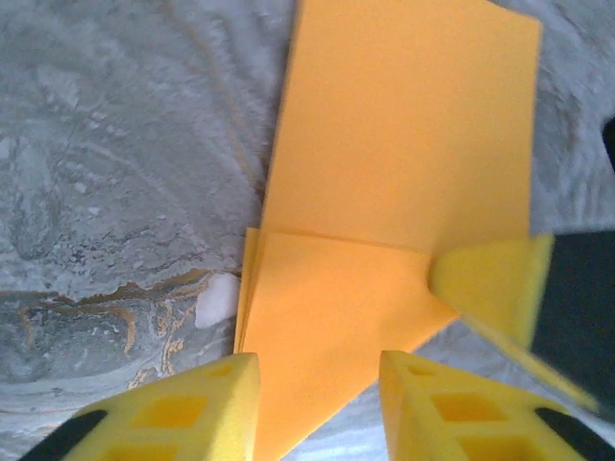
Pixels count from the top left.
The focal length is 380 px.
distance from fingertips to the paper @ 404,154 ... 8.6cm
